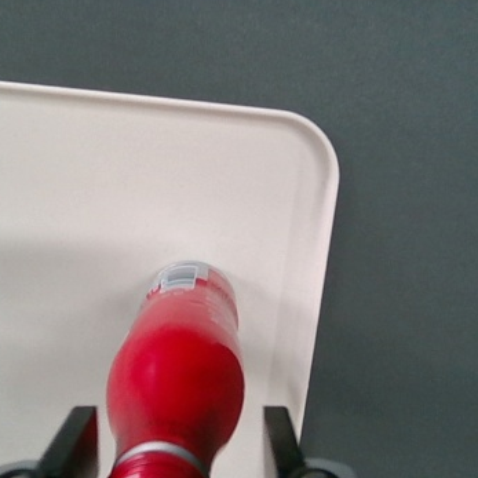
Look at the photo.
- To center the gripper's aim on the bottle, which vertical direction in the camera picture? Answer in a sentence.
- It has to go up to point at the bottle.
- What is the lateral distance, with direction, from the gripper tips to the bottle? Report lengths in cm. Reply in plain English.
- 0.1 cm to the right to line up with the bottle.
